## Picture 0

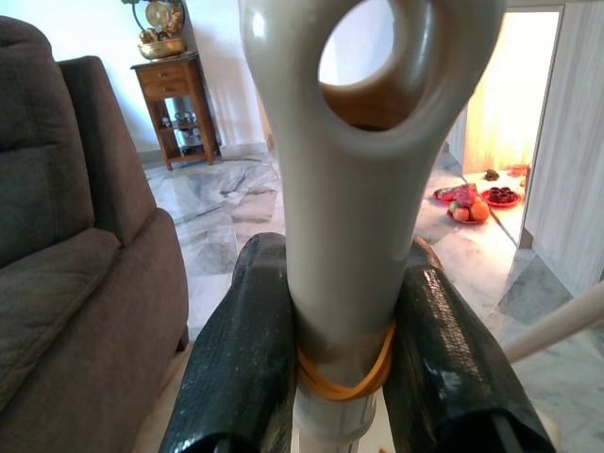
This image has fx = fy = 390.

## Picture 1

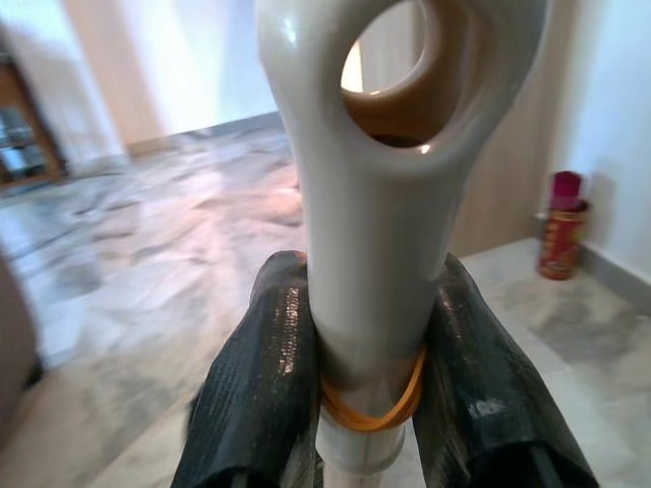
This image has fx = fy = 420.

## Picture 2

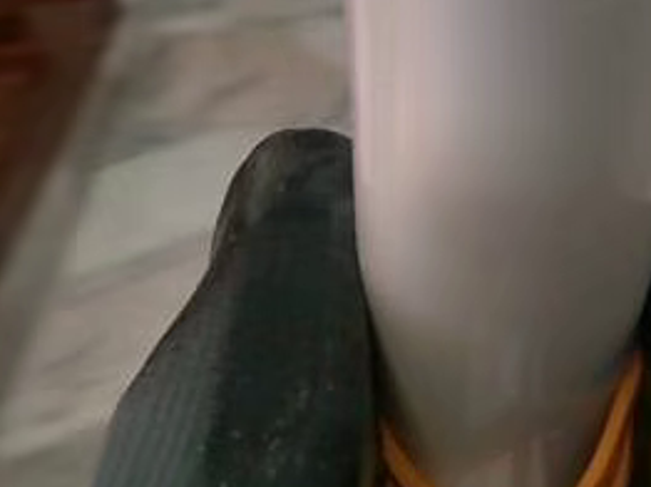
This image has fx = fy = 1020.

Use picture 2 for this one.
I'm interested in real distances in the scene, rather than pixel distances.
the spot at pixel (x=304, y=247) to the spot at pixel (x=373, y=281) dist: 0.3 in
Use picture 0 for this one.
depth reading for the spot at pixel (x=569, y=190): 42.7 in
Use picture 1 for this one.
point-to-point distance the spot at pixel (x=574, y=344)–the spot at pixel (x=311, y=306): 44.8 in
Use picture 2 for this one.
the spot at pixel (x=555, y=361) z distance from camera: 2.7 in
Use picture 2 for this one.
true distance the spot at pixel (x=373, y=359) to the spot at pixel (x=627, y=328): 0.7 in
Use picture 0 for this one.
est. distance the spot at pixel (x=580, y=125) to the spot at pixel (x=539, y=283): 19.6 in
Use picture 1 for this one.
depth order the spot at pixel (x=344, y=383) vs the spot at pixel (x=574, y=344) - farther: the spot at pixel (x=574, y=344)
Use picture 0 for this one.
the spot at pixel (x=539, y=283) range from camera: 48.1 in
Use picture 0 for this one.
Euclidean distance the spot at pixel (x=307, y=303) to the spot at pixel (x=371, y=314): 0.4 in
